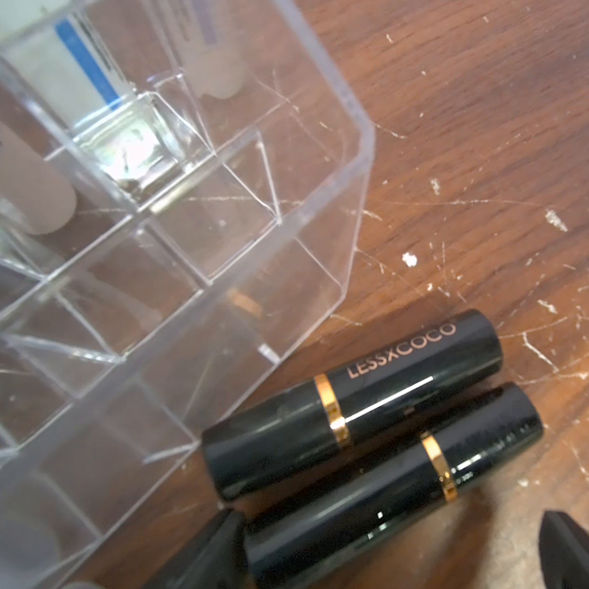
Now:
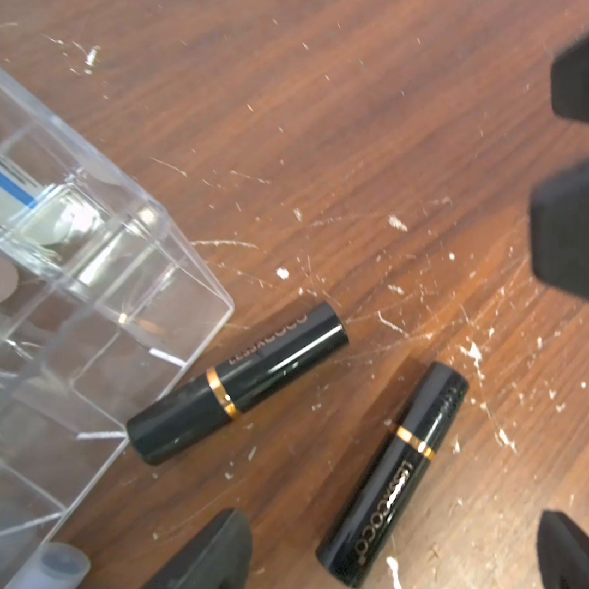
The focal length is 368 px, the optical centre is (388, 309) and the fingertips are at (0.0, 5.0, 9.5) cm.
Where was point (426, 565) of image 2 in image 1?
out of view
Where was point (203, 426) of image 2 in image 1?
[301, 454]
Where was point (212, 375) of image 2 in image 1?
[324, 384]
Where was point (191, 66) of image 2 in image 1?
out of view
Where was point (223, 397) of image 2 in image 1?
[336, 418]
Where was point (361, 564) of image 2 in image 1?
out of view
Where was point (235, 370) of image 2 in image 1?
[357, 384]
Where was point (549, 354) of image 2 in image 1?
out of view
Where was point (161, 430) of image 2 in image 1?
[249, 449]
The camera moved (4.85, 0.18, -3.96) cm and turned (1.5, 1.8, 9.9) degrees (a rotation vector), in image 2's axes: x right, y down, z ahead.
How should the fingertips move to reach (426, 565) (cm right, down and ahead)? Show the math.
In image 1: out of view, so can't triangulate
Depth by eye: about 14.4 cm
Right of the camera: about 1.5 cm
Down from the camera: about 9.3 cm
Offset = (right, down, depth) - fingertips = (1.5, 9.3, 14.4) - (0.0, 5.0, 9.5) = (1.5, 4.3, 4.9) cm
Is that point where the fingertips would close? no
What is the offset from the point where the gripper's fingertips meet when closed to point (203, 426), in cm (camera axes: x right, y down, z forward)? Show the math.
In image 1: (301, 454)
Lens distortion: small
With the camera's turn undone = (301, 454) rotated by (-1.5, -1.8, -9.9) degrees = (315, 480)
Parallax in x = 315 - 203 = 112 px
Pixels from centre = 315 - 388 = -73 px
Depth = (focal length * move right - pixels from centre * move ahead) / parallax = (368 * 4.85 - (-73) * (-3.96)) / 112 = (1784.8 - 289.08) / 112 = 1495.72 / 112 = 13.4 cm
Right of the camera: about -6.8 cm
Down from the camera: about 3.9 cm
Offset = (right, down, depth) - fingertips = (-6.8, 3.9, 13.4) - (0.0, 5.0, 9.5) = (-6.8, -1.1, 3.9) cm
Is that point where the fingertips would close? no
